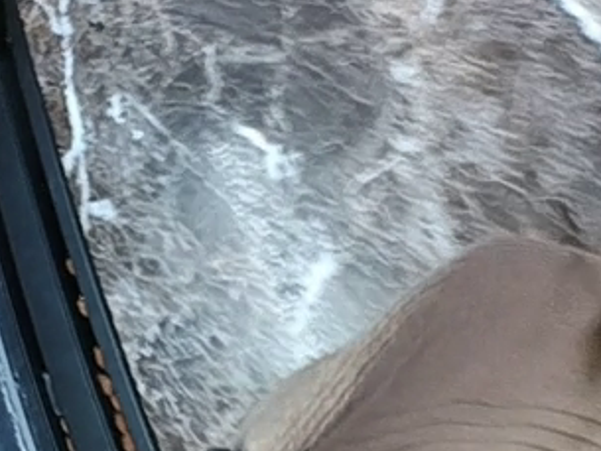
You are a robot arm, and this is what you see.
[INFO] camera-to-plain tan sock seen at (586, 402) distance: 17.9 cm.
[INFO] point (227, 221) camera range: 24.0 cm.
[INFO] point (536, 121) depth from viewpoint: 20.4 cm.
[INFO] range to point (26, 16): 29.0 cm.
